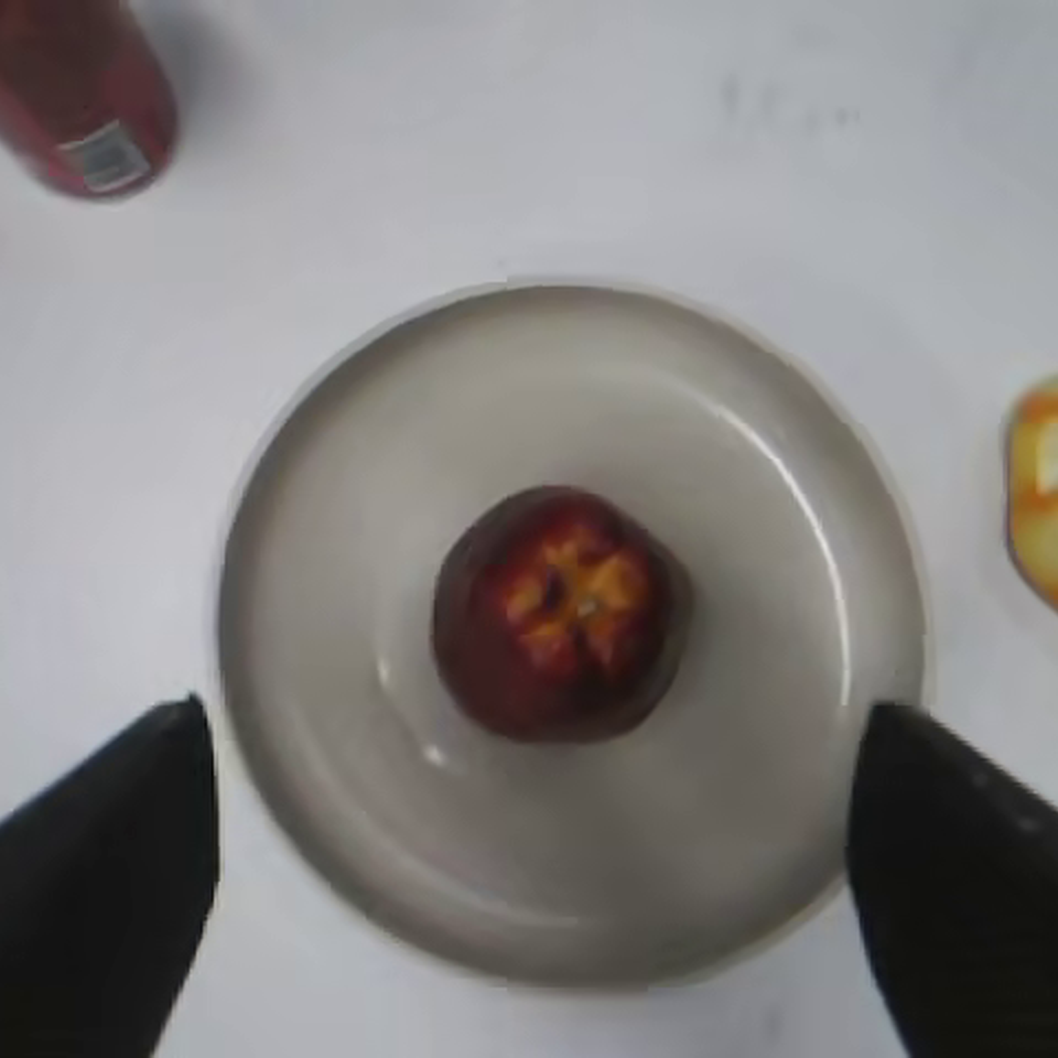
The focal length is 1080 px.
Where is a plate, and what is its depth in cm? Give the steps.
Pixel: (772, 552)
Opposite edges: (427, 952), (698, 312)
Size in the image = √((698 - 427)² + (952 - 312)²) = 695 px
Physical size ≈ 20.4 cm
Distance from the camera = focal length · physical size / size in the image = 1080 · 20.4 / 695 = 31.7 cm
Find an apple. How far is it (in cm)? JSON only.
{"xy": [560, 613], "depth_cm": 27.0}
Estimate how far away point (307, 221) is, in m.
0.375
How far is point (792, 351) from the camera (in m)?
0.368
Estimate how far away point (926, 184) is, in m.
0.380
